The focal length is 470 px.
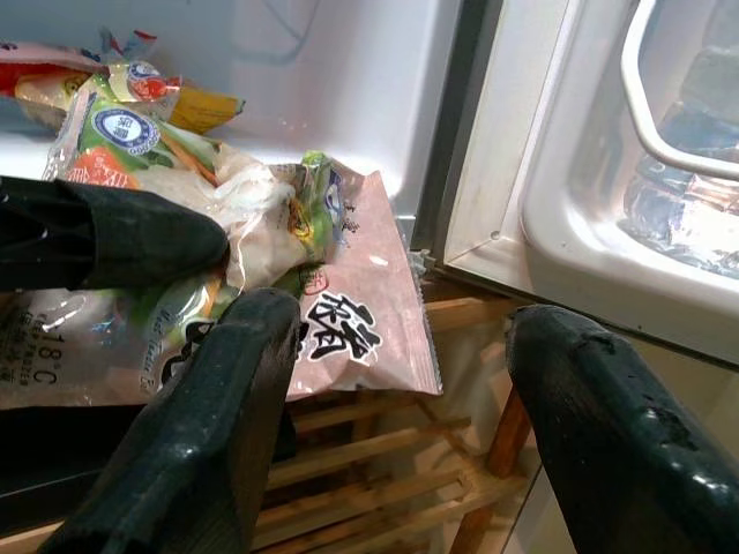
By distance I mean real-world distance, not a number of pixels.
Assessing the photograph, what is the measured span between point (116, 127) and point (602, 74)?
0.18 meters

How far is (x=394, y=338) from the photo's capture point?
0.610 feet

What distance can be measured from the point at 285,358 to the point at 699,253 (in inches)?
6.08

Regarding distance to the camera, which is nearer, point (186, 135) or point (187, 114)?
point (186, 135)

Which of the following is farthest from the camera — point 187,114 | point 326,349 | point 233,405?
point 187,114

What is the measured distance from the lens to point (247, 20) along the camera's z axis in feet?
1.25

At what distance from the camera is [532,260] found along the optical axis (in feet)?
0.75

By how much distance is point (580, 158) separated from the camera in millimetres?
171

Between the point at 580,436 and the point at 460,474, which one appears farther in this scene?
the point at 460,474

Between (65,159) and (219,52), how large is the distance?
247 mm

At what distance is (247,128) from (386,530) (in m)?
0.33

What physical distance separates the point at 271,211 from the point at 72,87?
0.603 ft

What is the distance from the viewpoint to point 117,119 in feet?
0.60

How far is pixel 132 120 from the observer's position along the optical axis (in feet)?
0.61

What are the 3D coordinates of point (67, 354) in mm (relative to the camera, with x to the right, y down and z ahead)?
(-98, 27, 152)

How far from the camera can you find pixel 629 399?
62 millimetres

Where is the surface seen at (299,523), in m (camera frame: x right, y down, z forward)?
(-0.048, 0.180, 0.332)

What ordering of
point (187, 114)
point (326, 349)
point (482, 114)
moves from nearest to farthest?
point (326, 349) < point (482, 114) < point (187, 114)

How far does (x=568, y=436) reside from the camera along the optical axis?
0.247 feet

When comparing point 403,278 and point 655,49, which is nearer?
point 655,49

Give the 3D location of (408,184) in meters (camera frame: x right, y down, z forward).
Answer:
(0.025, -0.054, 0.284)

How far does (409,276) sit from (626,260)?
0.09m

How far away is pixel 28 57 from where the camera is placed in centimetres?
25.6
